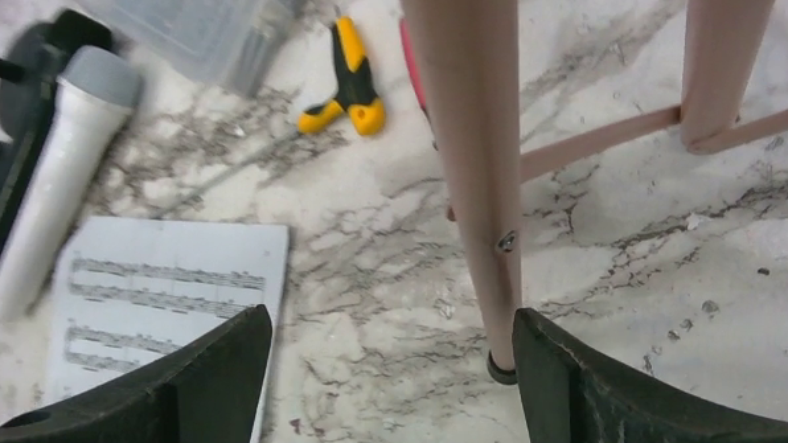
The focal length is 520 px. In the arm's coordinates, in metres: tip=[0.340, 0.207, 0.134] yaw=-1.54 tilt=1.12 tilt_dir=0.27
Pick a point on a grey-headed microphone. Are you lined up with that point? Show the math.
Grey-headed microphone: pixel (54, 172)
Spot straight below the gripper: (508, 336)
Gap right in the picture ≈ -0.330 m
Gap up in the picture ≈ 0.132 m
Picture right, in the arm's axes = (cos(yaw), sin(yaw)) = (cos(-1.54), sin(-1.54)) = (0.031, -1.000)
Picture up, in the arm's axes = (-sin(yaw), cos(yaw)) = (1.000, 0.031)
Move = gap right × picture right + gap up × picture up = -0.330 × (0.031, -1.000) + 0.132 × (1.000, 0.031) = (0.122, 0.334) m
New position = tip + move = (0.340, 0.207) + (0.122, 0.334) = (0.462, 0.541) m
Distance to move = √(0.122² + 0.334²) = 0.356 m
Lined up (within 0.02 m)? 0.356 ≥ 0.02, so no
